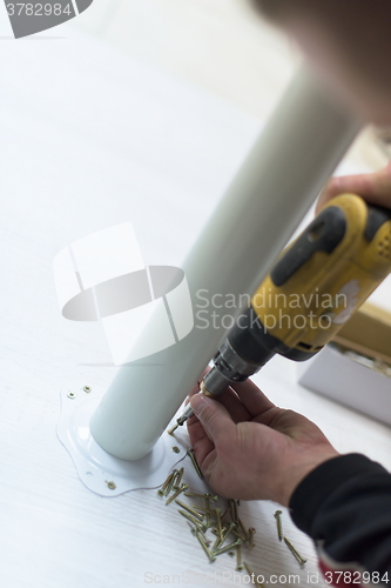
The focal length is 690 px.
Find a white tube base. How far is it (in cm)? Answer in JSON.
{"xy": [101, 461], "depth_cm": 83.0}
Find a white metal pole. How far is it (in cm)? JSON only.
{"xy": [231, 256], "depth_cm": 72.0}
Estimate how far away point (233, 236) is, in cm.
71.4
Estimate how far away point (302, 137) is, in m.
0.667
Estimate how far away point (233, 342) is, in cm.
79.6
